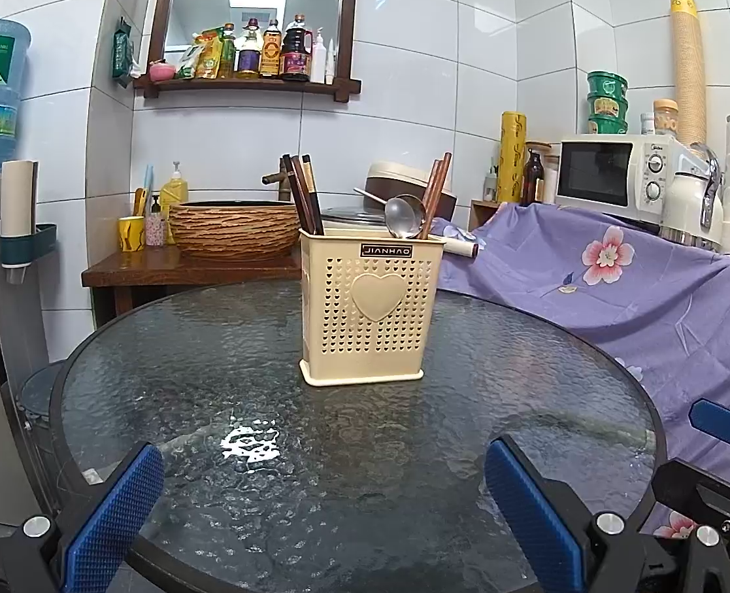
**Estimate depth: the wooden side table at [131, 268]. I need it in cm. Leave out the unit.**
87.2

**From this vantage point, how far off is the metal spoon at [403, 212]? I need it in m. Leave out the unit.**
0.434

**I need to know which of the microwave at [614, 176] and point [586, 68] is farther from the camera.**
point [586, 68]

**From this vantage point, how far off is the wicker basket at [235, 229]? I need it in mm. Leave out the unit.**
935

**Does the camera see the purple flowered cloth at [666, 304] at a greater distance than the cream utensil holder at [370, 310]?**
yes

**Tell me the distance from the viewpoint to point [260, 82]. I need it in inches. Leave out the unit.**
45.3

